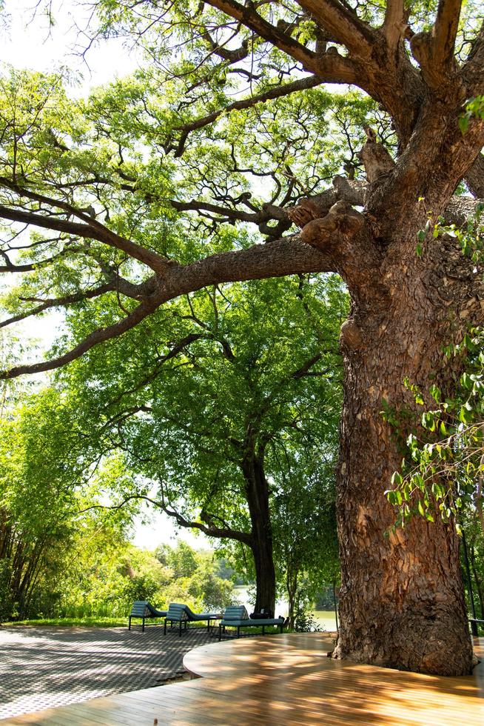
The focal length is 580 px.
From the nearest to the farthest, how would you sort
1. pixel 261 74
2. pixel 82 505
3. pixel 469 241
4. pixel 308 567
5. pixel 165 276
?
pixel 469 241
pixel 165 276
pixel 261 74
pixel 308 567
pixel 82 505

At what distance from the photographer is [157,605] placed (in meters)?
16.9

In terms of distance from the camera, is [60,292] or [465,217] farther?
[60,292]

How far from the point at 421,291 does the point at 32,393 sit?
433 inches

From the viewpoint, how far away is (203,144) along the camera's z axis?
11.1m

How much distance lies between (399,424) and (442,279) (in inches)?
60.2

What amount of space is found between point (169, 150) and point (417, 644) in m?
8.56

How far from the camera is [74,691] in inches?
230

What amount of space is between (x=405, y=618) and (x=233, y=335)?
8.47 metres

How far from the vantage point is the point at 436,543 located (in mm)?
4836

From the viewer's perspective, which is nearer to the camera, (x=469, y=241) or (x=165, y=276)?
(x=469, y=241)

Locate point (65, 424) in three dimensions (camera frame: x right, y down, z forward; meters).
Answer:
(-3.59, 1.26, 11.71)

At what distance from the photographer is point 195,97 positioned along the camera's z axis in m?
9.39

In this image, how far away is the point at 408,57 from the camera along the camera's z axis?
5.97 meters

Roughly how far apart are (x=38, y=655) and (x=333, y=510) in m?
5.58

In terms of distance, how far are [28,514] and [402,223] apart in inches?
374

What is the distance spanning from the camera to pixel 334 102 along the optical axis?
35.2ft

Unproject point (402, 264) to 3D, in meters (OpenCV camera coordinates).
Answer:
(1.53, -0.94, 5.50)

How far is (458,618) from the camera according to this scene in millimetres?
4711

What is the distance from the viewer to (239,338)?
41.0 feet

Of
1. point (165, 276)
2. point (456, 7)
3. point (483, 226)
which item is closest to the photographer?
point (483, 226)

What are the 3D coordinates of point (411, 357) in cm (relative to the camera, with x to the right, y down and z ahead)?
(155, -5, 525)

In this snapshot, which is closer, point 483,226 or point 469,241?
point 469,241
